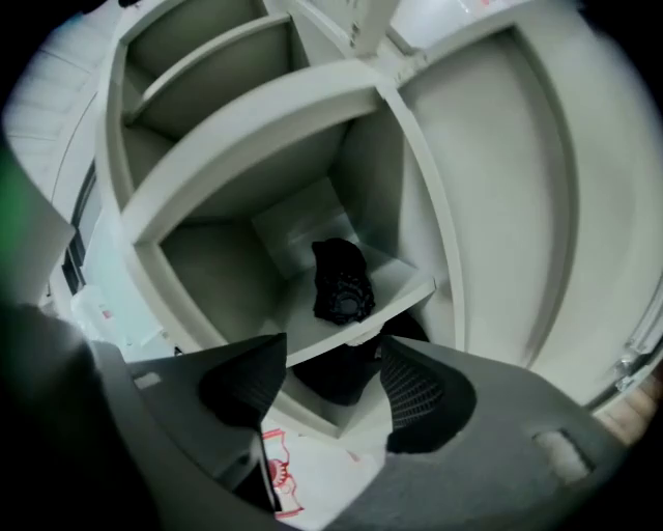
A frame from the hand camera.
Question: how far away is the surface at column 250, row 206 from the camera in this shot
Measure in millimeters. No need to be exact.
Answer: 342 millimetres

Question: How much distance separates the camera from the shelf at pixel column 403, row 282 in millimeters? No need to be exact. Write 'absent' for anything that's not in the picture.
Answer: 208 millimetres

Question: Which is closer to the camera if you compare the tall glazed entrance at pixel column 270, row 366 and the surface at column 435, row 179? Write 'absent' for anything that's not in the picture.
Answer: absent

